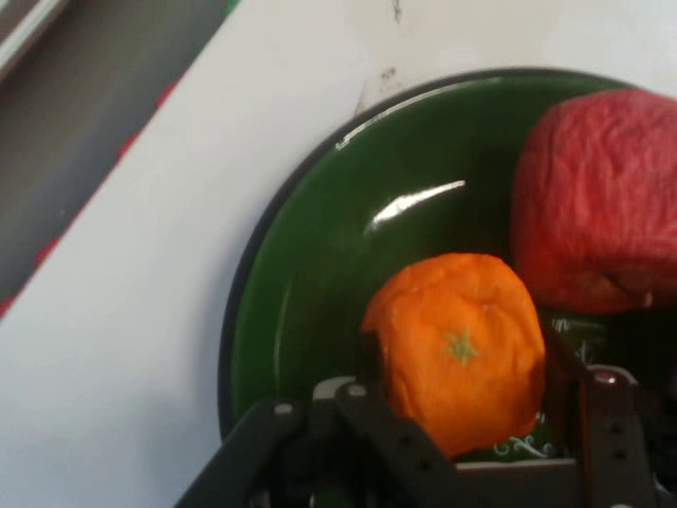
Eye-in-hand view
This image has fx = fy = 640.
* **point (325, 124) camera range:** 27 cm.
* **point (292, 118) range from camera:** 27 cm.
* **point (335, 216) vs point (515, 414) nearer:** Point (515, 414).
